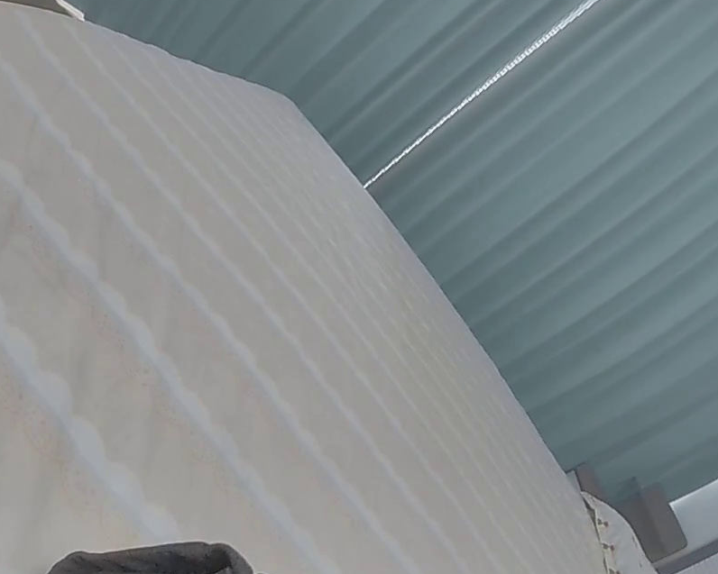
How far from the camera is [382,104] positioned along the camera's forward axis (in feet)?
4.91

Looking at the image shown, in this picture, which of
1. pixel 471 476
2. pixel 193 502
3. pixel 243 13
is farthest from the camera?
pixel 243 13

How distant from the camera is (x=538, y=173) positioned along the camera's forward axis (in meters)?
1.48

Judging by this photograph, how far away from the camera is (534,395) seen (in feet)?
5.51

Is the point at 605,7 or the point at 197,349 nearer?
the point at 197,349

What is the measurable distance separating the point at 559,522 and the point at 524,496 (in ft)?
0.80

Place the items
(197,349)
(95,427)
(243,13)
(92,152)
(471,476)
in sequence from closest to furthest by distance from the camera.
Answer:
(95,427) < (197,349) < (92,152) < (471,476) < (243,13)

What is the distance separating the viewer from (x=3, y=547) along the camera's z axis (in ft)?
0.42

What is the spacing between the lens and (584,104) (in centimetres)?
140.8

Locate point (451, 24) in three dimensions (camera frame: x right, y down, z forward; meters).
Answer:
(0.316, -0.814, 1.409)

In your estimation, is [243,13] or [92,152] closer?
[92,152]

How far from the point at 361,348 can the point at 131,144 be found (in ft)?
1.09

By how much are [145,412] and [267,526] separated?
0.10 m

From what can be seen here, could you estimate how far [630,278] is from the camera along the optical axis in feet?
5.02

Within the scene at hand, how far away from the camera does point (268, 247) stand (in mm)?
506

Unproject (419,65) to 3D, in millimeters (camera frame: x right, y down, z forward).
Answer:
(212, -696, 1454)

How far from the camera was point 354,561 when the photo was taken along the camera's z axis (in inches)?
11.99

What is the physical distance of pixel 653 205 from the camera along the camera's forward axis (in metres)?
1.45

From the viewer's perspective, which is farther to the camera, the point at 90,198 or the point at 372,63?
the point at 372,63

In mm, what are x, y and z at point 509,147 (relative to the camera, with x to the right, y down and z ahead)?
(477, -436, 1474)

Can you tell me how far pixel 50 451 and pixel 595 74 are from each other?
166.4cm

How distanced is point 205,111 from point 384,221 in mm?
626

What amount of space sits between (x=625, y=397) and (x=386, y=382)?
4.862 ft
